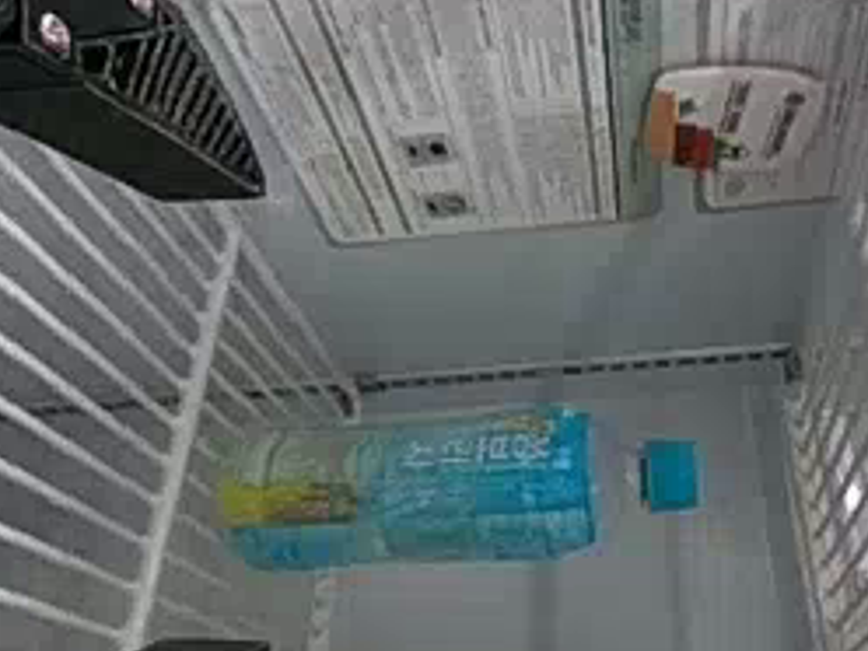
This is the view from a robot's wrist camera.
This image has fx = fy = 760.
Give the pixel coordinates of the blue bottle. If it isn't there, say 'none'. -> (491,484)
